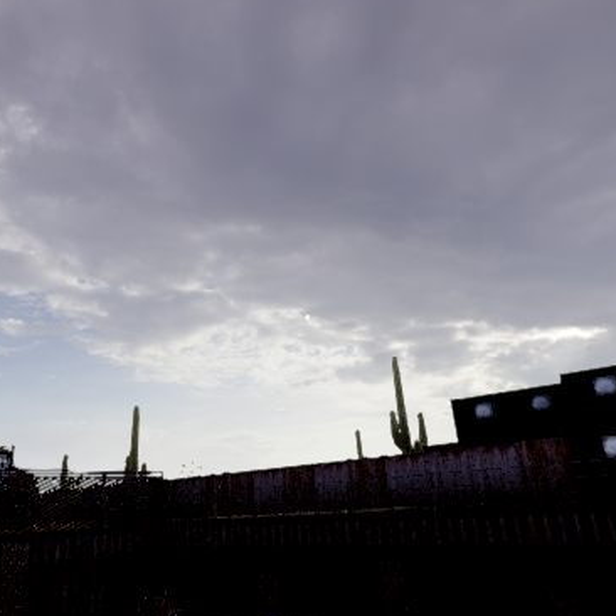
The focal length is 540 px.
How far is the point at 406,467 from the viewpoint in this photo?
2555 centimetres

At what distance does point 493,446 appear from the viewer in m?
23.7

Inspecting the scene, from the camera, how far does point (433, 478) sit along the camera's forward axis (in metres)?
24.8

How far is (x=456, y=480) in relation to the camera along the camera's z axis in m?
24.2

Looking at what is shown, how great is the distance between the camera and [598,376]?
79.9 feet

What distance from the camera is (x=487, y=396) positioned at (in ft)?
95.7

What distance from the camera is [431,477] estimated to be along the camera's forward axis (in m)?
22.5

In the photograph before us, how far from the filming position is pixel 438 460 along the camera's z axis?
2481 centimetres

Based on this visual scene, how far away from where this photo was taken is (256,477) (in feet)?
98.5
